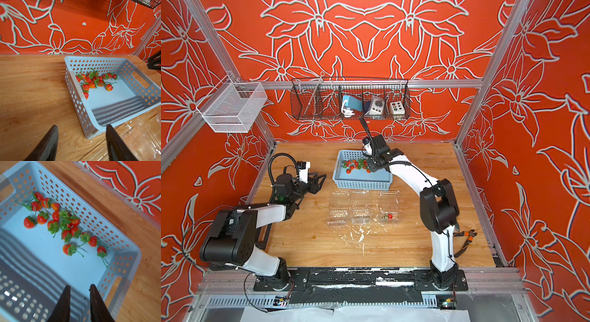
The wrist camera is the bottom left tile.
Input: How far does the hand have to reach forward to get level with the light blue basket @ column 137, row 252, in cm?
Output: Approx. 10.1 centimetres.
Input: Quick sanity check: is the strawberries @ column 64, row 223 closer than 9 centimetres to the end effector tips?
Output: No.
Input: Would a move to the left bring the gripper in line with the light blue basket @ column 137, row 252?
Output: No.
